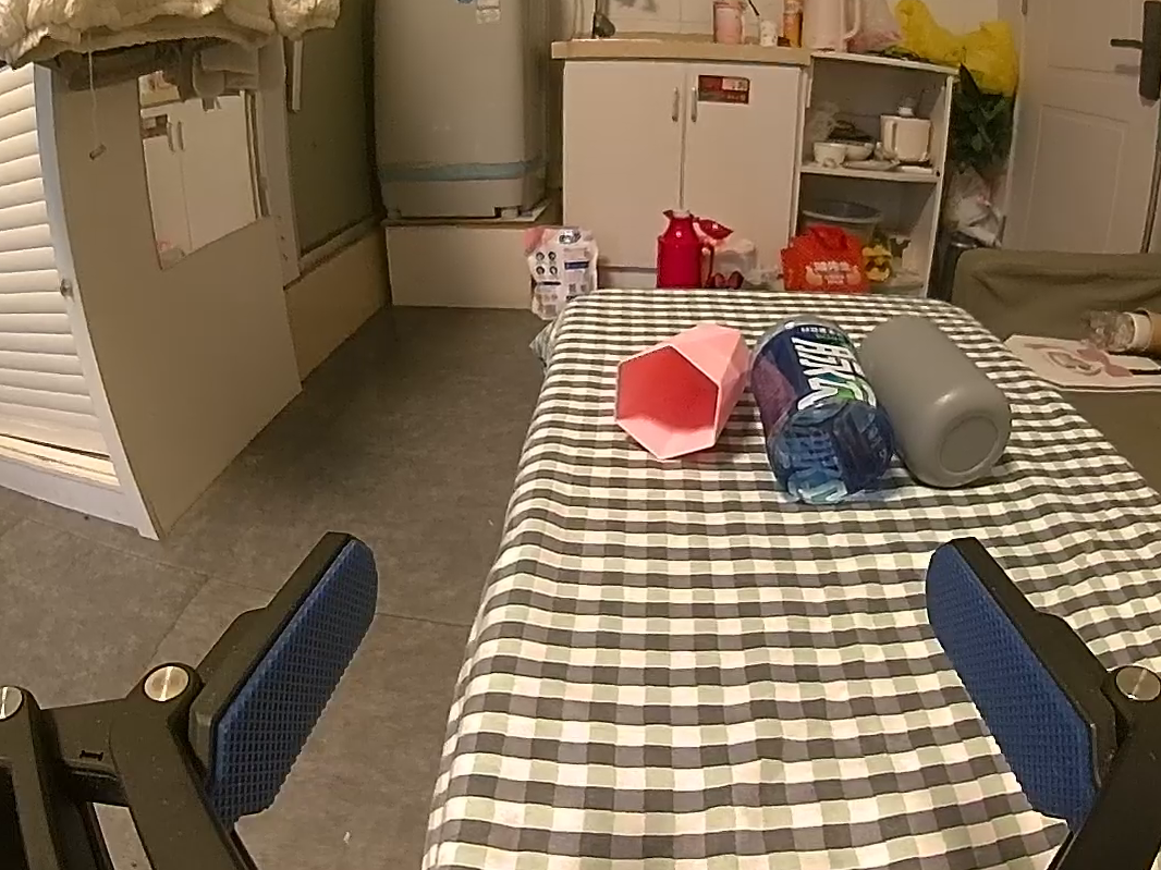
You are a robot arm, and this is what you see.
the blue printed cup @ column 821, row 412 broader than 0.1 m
no
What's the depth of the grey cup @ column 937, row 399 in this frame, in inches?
roughly 13.4 in
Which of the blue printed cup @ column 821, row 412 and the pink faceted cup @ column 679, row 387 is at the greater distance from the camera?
the pink faceted cup
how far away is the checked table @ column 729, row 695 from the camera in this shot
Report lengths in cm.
roughly 23.5 cm
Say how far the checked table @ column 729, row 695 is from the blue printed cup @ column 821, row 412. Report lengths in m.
roughly 0.146 m
